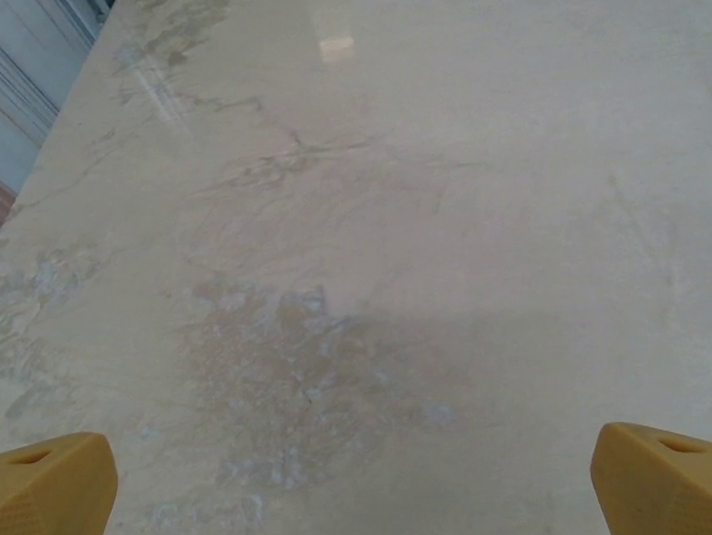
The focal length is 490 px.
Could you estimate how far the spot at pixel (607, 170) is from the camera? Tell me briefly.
The depth is 239 mm.
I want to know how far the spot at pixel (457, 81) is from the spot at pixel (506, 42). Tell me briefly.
Straight line: 43 mm.
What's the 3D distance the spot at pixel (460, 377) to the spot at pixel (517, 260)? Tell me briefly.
My estimate is 62 mm.
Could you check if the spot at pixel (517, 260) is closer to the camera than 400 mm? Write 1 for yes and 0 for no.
1
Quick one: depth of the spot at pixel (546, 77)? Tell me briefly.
Looks like 280 mm.
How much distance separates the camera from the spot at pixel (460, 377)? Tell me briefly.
Somewhere near 201 mm.
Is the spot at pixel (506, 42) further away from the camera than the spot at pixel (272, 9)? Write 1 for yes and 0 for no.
0
